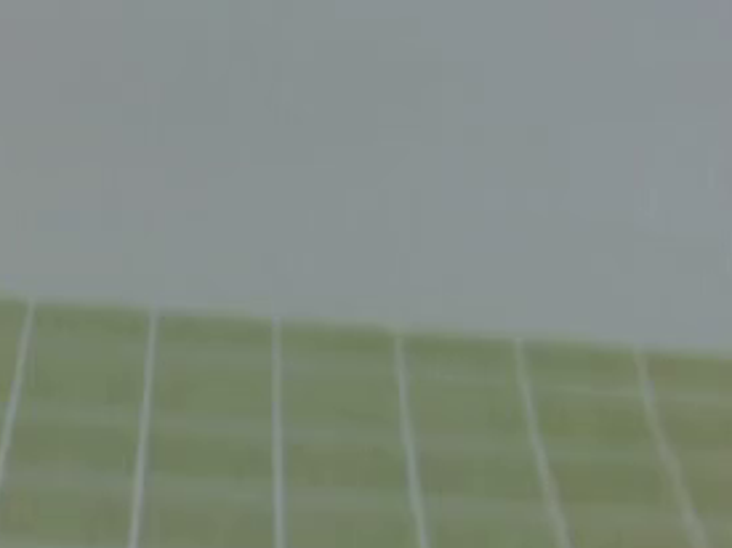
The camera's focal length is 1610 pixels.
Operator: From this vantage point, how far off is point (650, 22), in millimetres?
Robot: 585
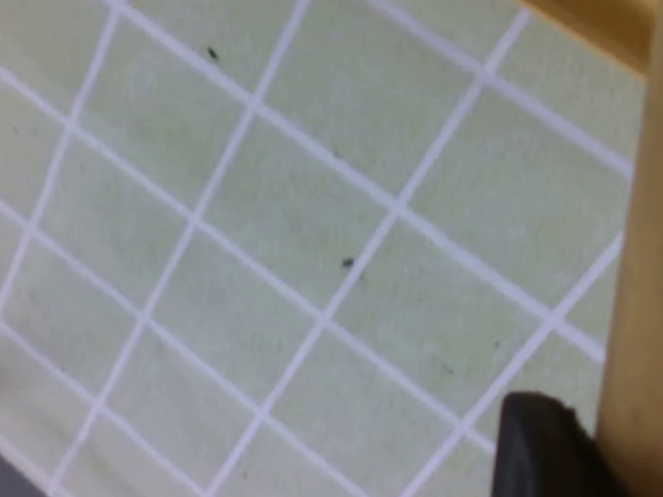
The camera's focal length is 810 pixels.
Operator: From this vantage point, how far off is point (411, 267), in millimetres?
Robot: 217
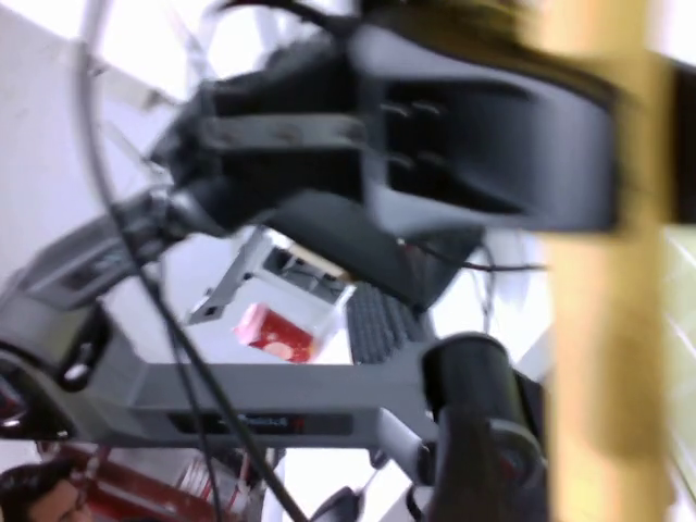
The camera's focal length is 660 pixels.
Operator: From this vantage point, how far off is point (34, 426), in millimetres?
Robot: 379
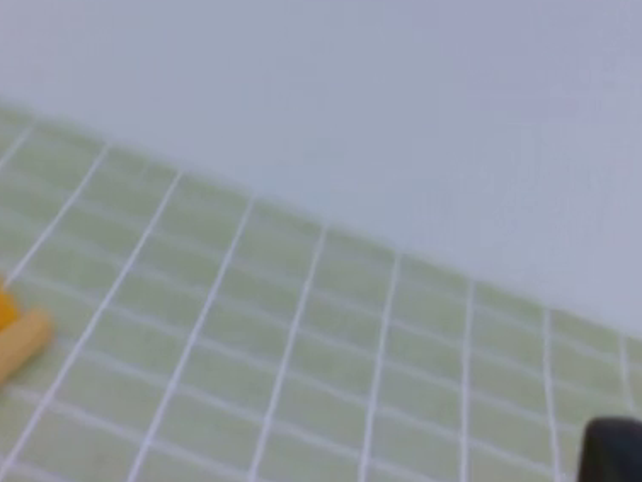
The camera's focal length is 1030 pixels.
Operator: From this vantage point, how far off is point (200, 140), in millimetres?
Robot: 640
